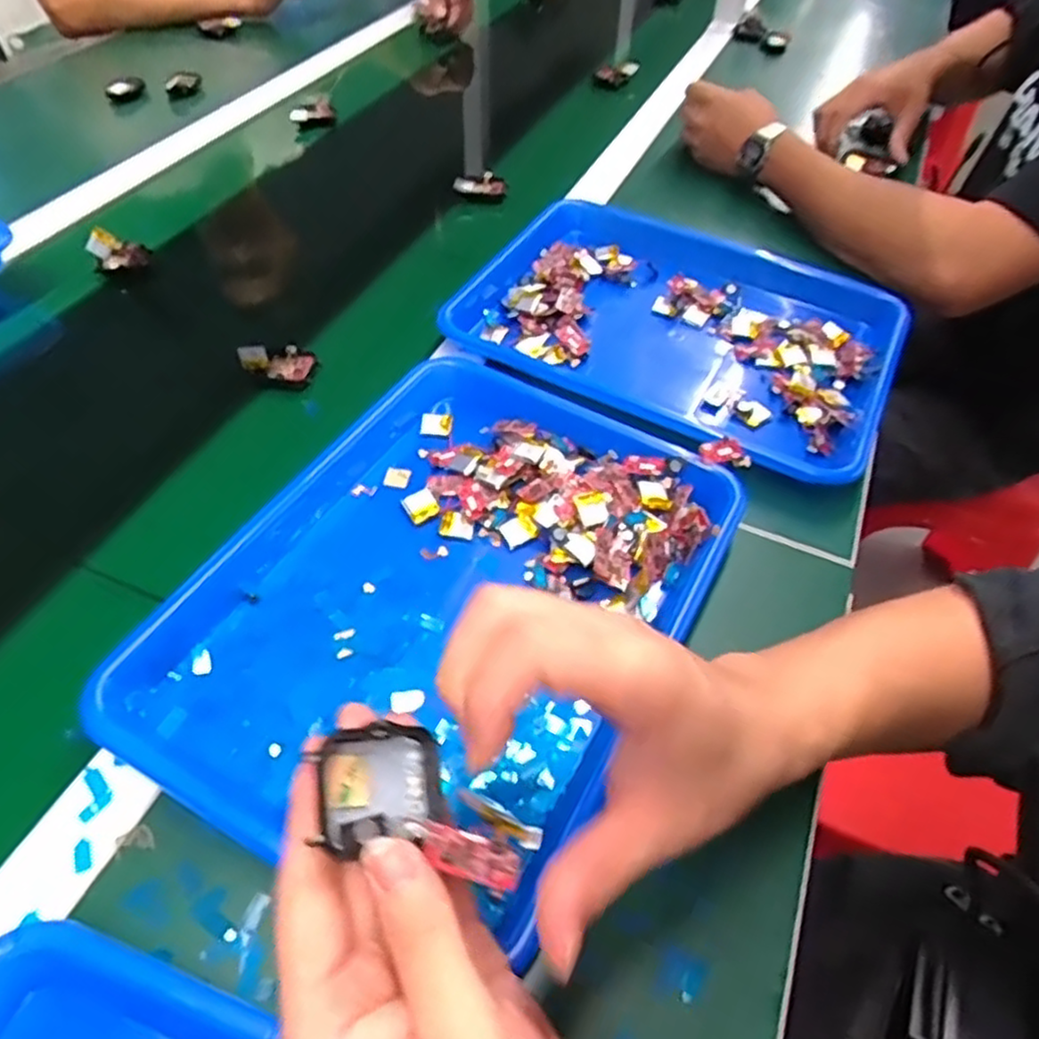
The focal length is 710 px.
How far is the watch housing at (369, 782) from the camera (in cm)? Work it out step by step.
Edge pixels: (353, 728), (353, 861)
Physical size ≈ 4.3 cm
Size in the image = 861 − 728 = 133 px
Depth = focal length × physical size ÷ size in the image = 710 × 4.3 ÷ 133 = 23.0 cm
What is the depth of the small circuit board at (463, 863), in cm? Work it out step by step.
Edge pixels: (421, 839), (519, 876)
Physical size ≈ 3.3 cm
Size in the image = √((519 − 421)² + (876 − 839)²) = 105 px
Depth = focal length × physical size ÷ size in the image = 710 × 3.3 ÷ 105 = 22.3 cm
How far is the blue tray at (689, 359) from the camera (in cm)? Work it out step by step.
Edge pixels: (444, 303), (870, 463)
Physical size ≈ 38.0 cm
Size in the image = √((870 − 444)² + (463 − 303)²) = 455 px
Depth = focal length × physical size ÷ size in the image = 710 × 38.0 ÷ 455 = 59.3 cm
